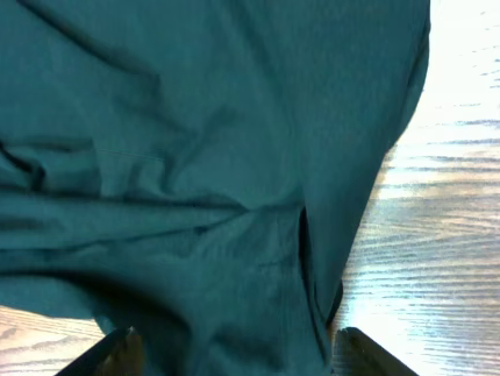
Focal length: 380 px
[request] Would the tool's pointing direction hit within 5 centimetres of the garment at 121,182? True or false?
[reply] False
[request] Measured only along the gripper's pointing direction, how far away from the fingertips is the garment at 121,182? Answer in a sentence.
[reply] The approach depth from the fingertips to the garment at 121,182 is about 18 centimetres.
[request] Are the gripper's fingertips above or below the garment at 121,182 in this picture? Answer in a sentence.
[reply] In the picture, the gripper's fingertips are below the garment at 121,182.
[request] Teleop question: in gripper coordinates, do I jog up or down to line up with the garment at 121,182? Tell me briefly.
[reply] Shift down.
